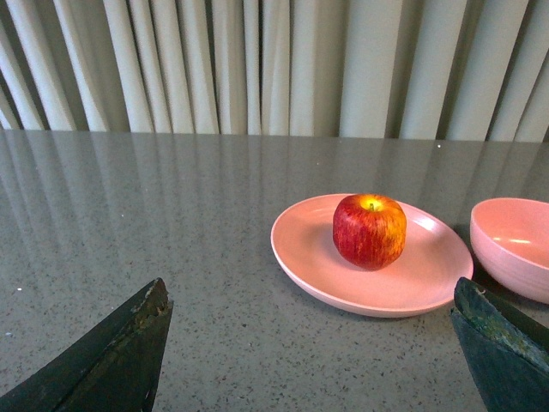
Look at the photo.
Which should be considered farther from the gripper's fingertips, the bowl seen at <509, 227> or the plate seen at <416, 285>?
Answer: bowl
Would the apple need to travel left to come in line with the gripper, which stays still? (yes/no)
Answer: yes
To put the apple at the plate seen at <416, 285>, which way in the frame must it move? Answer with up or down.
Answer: down
